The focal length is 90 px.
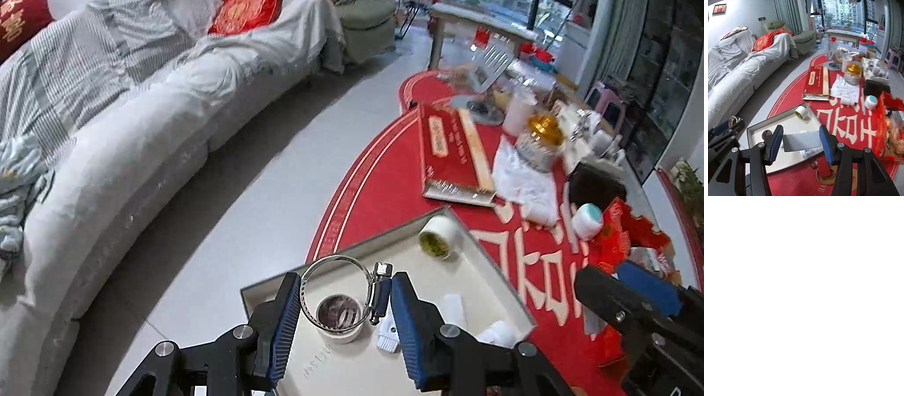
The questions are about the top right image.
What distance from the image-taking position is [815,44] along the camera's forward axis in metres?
2.015

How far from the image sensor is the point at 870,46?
250.6 centimetres

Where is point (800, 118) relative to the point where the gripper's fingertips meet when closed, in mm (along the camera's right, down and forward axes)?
(-18, 38, 246)

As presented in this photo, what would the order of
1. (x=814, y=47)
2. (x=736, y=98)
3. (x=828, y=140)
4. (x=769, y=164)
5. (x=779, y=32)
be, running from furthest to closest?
(x=814, y=47)
(x=779, y=32)
(x=736, y=98)
(x=828, y=140)
(x=769, y=164)

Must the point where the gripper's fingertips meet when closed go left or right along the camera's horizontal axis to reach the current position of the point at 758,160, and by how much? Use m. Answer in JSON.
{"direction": "left", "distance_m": 0.028}

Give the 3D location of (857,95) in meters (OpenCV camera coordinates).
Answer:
(0.267, -0.017, 0.431)

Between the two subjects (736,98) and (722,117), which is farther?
(736,98)

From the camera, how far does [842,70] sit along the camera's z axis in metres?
0.585

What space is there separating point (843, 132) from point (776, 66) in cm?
124.8

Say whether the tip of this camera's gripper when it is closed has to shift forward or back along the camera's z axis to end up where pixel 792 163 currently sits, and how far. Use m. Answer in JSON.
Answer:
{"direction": "forward", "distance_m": 0.125}

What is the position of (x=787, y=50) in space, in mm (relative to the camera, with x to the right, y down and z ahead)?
(-274, -758, 1311)

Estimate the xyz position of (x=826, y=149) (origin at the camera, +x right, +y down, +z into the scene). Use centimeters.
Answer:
(2.0, 4.9, 7.7)

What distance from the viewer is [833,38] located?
0.641m

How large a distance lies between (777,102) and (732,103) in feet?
2.012

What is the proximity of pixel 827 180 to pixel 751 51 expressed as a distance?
176.8 cm

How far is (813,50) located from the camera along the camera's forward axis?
6.933 feet

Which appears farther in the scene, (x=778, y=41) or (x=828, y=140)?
(x=778, y=41)

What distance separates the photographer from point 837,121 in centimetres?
35.0

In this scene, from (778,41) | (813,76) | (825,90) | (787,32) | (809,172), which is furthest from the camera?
(787,32)

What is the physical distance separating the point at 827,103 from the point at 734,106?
85.5 centimetres

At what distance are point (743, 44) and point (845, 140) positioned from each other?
1781 millimetres

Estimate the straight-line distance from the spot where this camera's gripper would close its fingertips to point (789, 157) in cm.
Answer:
21.8

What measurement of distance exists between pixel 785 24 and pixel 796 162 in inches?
106.79

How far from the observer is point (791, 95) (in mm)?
477

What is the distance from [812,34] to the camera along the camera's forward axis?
182.7 centimetres

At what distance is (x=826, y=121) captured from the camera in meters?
0.357

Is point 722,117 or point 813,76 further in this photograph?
point 722,117
